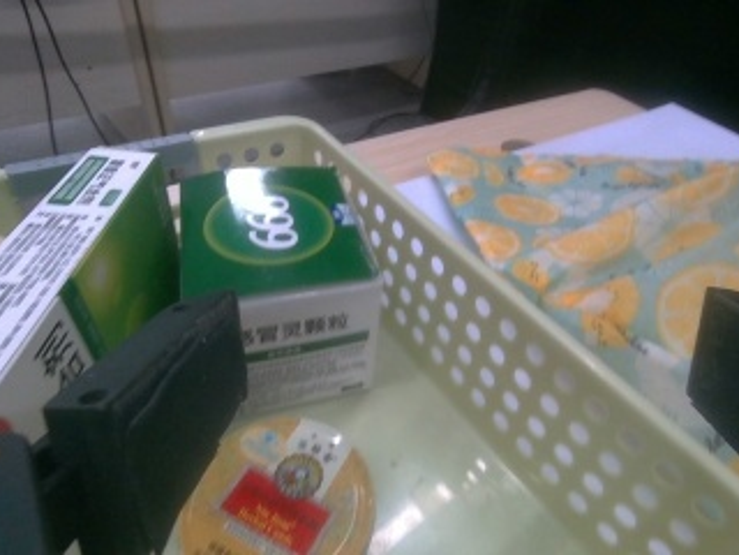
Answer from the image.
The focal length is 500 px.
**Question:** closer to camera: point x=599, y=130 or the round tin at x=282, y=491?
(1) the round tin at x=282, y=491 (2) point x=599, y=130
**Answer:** (1) the round tin at x=282, y=491

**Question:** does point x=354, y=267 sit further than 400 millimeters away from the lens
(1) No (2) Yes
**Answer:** (1) No

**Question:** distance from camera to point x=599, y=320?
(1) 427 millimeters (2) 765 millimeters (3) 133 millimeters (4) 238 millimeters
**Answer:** (4) 238 millimeters

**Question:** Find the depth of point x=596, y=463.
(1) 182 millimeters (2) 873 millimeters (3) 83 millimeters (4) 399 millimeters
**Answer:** (1) 182 millimeters

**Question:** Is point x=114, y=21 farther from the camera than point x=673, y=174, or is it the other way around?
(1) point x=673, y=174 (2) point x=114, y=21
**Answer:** (2) point x=114, y=21

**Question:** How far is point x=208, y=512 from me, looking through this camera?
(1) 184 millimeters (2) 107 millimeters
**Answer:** (1) 184 millimeters

